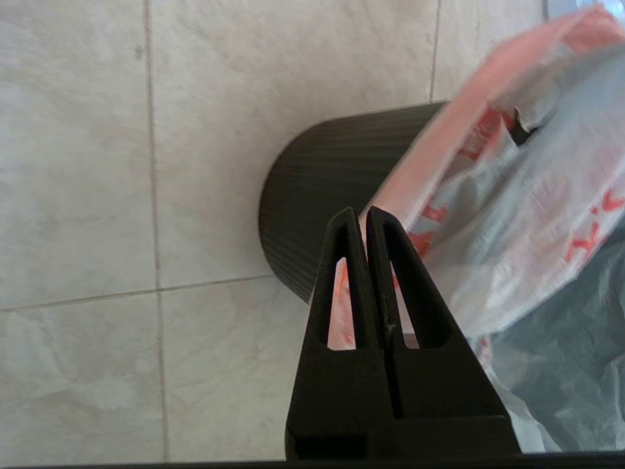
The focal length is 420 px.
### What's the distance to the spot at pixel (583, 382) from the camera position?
Its depth is about 11.7 inches.

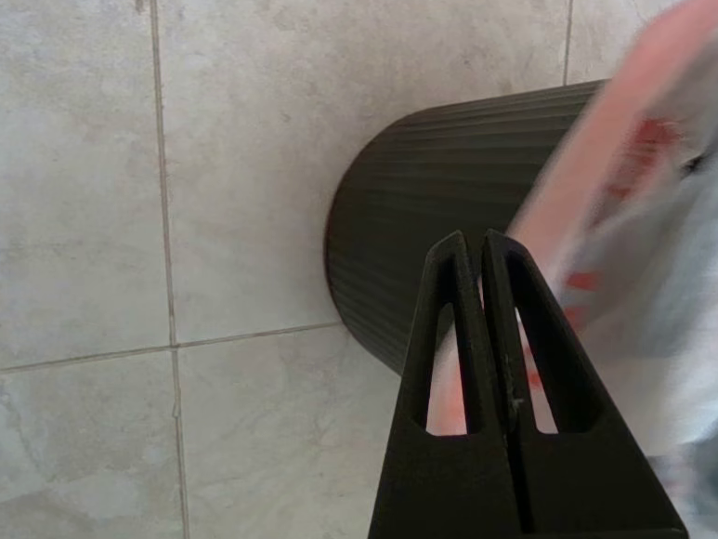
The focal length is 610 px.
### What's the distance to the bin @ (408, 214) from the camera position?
Its depth is about 12.4 inches.

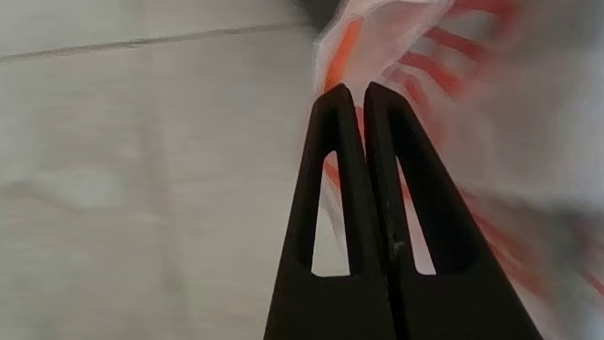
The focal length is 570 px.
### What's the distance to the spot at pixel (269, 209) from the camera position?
Its depth is about 16.6 inches.

